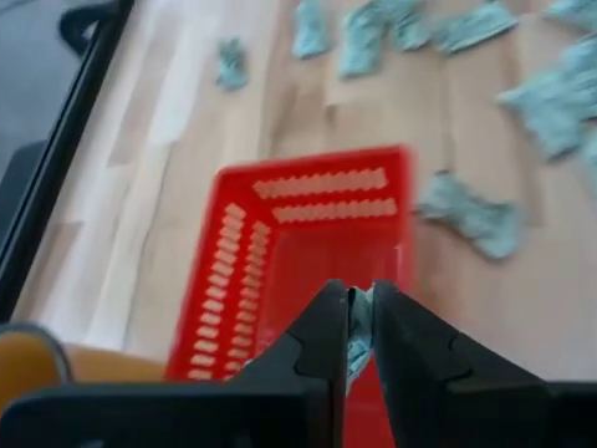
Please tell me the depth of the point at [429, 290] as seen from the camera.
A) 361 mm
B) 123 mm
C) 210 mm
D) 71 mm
C) 210 mm
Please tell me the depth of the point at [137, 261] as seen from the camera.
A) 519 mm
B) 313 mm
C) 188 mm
B) 313 mm
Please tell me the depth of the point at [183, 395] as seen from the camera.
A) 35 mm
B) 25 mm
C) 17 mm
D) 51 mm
A) 35 mm
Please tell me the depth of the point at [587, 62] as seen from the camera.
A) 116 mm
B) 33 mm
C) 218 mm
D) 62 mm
C) 218 mm
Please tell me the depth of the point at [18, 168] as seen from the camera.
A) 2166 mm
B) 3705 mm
A) 2166 mm
